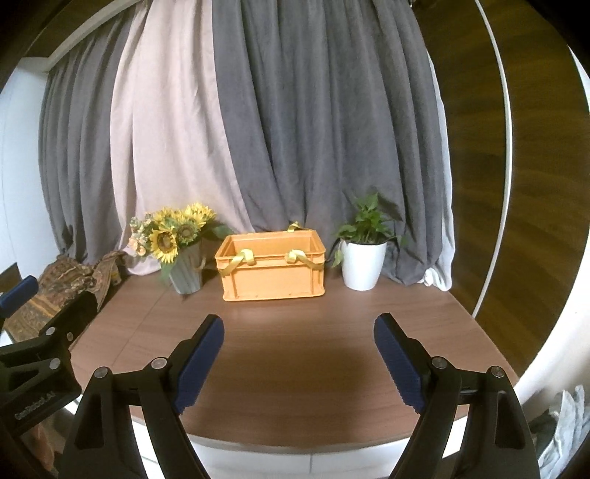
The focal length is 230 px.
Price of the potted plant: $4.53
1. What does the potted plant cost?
It costs $4.53
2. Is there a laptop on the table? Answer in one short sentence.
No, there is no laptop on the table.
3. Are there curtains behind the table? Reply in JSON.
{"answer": "yes"}
4. hey which is further back, the orange crate at pixel (271, 264) or the spot at pixel (332, 218)
spot at pixel (332, 218)
5. Tell me if the spot at pixel (316, 254) is farther away than the spot at pixel (231, 172).
No
6. Need the closer of the spot at pixel (339, 169) and the spot at pixel (448, 300) to the camera.
spot at pixel (448, 300)
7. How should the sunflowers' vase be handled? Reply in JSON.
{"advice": "Grip the vase gently around its body, keep it upright and avoid crushing the petals."}
